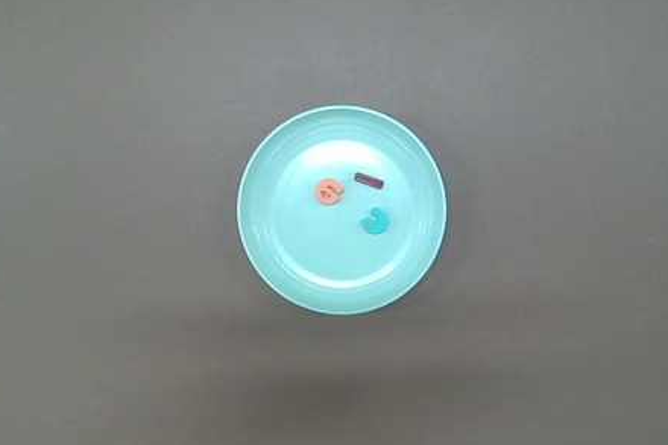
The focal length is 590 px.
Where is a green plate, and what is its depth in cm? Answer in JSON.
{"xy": [311, 249], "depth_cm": 58.1}
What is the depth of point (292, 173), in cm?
57.1
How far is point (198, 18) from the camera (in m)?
0.560
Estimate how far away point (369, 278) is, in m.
0.581
